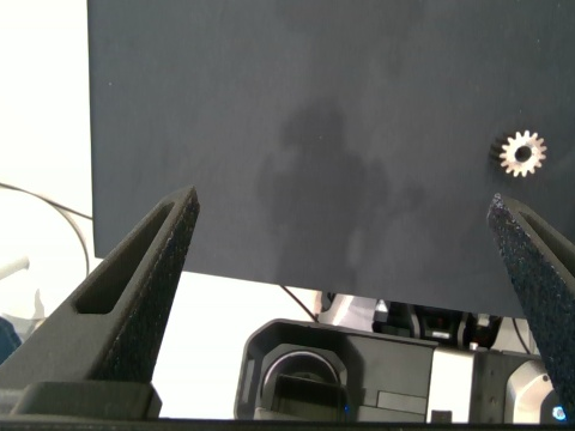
- What's the distance from my viewpoint to the spot at pixel (78, 368)?
A: 46 millimetres
B: 21 millimetres
C: 31 millimetres
D: 67 millimetres
- D
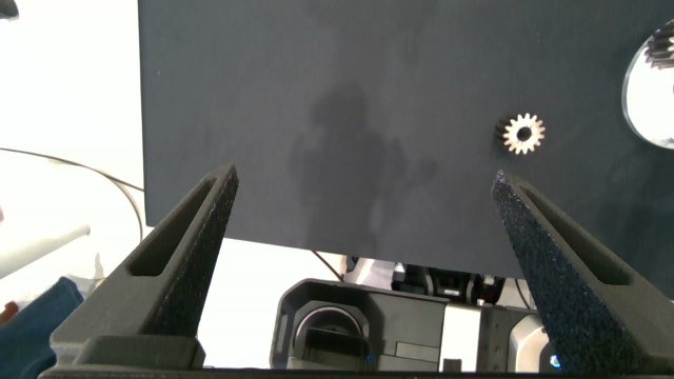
- What's the distance from my viewpoint to the spot at pixel (628, 339)?
A: 66 millimetres
B: 100 millimetres
C: 153 millimetres
D: 234 millimetres
- A
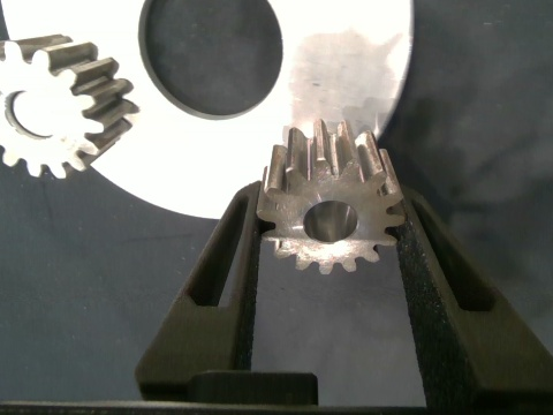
- What's the distance from my viewpoint to the spot at pixel (292, 175)?
A: 55 millimetres
B: 97 millimetres
C: 172 millimetres
- B
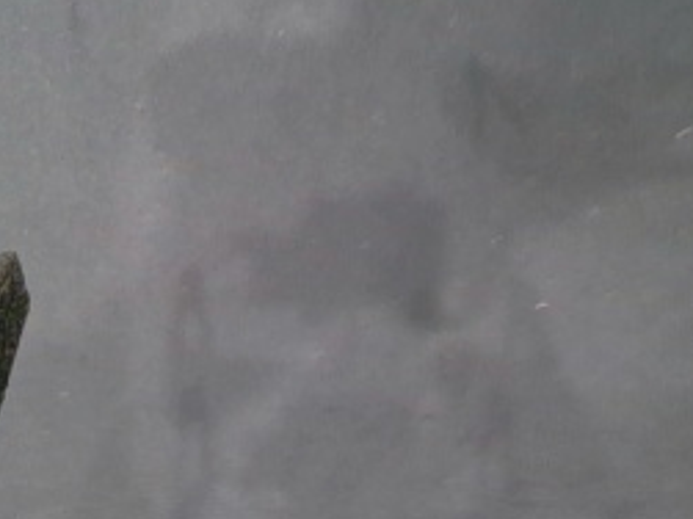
- What's the distance from my viewpoint to the spot at pixel (454, 291)?
A: 201 millimetres
B: 102 millimetres
C: 143 millimetres
D: 283 millimetres
- D
